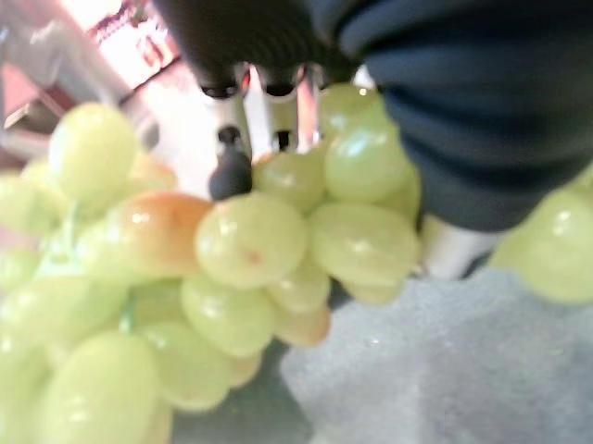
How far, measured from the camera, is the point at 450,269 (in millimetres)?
81

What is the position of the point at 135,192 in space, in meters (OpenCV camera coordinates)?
(-0.061, -0.017, 0.107)

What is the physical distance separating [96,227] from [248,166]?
52mm

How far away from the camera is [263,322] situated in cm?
8.6

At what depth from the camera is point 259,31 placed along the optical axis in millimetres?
73

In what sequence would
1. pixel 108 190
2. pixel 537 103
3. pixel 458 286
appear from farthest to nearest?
1. pixel 458 286
2. pixel 108 190
3. pixel 537 103

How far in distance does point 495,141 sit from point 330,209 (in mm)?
44

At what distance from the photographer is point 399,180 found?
0.271 feet

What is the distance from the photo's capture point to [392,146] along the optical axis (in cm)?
7.4

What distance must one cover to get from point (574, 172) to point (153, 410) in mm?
113

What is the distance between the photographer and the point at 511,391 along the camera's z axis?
0.378 ft

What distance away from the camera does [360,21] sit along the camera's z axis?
50mm

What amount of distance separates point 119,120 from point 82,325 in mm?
69

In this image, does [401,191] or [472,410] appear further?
[472,410]

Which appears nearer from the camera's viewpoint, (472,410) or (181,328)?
(181,328)

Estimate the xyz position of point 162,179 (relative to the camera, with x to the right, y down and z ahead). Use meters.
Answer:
(-0.054, -0.023, 0.113)

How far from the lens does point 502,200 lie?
57 mm

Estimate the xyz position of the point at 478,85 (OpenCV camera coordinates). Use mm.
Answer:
(27, -23, 44)

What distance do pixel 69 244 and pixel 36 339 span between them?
2.9 cm

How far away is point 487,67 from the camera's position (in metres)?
0.04

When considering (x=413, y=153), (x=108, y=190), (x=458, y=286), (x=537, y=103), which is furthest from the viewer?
(x=458, y=286)

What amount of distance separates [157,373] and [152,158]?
3.30 inches

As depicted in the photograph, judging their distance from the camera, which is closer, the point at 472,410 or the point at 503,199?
the point at 503,199
